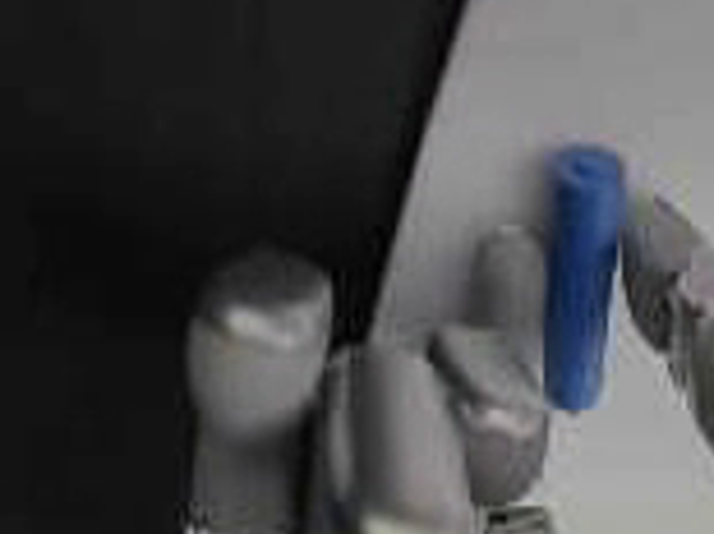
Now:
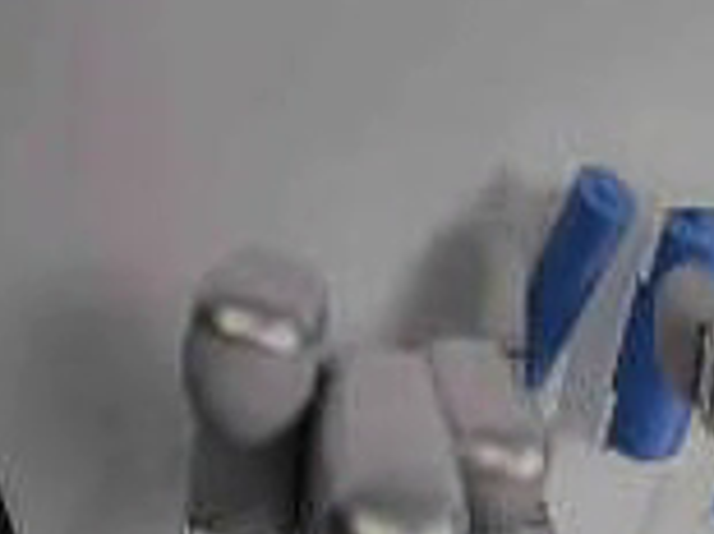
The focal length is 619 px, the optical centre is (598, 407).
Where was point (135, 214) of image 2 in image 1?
[628, 64]
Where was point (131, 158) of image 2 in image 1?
[647, 20]
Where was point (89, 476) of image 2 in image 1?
[470, 251]
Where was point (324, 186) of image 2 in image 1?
out of view
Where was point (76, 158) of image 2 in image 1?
out of view
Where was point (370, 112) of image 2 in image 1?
out of view
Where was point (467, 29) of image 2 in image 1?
out of view
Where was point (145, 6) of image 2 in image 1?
out of view
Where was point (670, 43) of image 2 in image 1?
out of view
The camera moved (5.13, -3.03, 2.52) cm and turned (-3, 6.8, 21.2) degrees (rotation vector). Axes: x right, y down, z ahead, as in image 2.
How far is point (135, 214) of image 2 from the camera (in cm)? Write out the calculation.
Match in image 1: (628, 64)
Lens distortion: too large to triangulate
Depth ≈ 8.8 cm
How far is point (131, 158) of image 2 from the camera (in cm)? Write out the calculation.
Match in image 1: (647, 20)
Lens distortion: too large to triangulate
Depth ≈ 8.3 cm
